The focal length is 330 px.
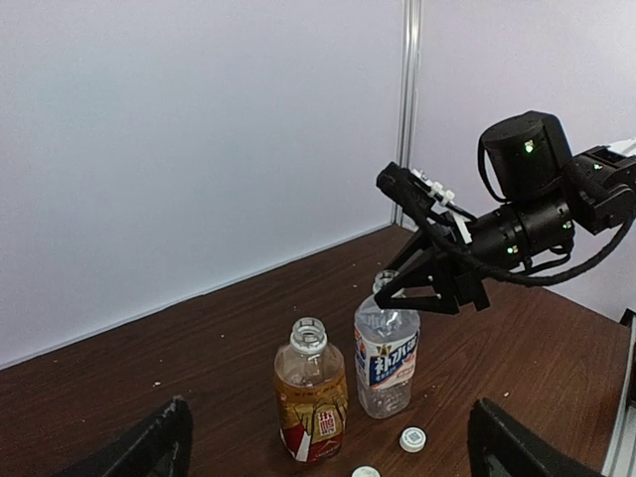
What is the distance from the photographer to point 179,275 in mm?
602

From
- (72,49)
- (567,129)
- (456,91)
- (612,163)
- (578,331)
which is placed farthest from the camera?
(456,91)

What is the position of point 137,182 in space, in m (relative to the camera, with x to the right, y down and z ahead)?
(-0.317, -0.111, 0.494)

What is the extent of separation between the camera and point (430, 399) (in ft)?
1.34

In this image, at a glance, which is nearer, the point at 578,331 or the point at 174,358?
the point at 174,358

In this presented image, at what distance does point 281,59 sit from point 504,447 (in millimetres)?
686

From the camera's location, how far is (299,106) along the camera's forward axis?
0.65 m

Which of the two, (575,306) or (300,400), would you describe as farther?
(575,306)

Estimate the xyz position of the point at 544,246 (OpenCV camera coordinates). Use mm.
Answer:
(197, -1, 259)

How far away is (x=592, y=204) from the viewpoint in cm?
21.6

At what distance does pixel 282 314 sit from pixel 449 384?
0.997ft

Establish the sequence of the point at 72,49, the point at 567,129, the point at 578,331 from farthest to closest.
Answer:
the point at 567,129
the point at 578,331
the point at 72,49

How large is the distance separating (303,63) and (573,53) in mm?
590

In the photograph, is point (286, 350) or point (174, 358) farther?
point (174, 358)

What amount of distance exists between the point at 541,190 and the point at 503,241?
0.06m

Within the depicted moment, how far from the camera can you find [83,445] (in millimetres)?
297

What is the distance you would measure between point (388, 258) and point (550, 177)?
1.792 feet

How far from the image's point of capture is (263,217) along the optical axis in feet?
2.27

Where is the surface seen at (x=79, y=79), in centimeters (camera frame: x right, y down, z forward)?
(-37.6, -25.9, 36.9)

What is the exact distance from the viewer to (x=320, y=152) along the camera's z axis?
2.405 feet

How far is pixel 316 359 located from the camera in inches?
10.81

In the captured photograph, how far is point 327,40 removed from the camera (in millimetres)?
636

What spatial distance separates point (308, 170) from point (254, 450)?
570mm
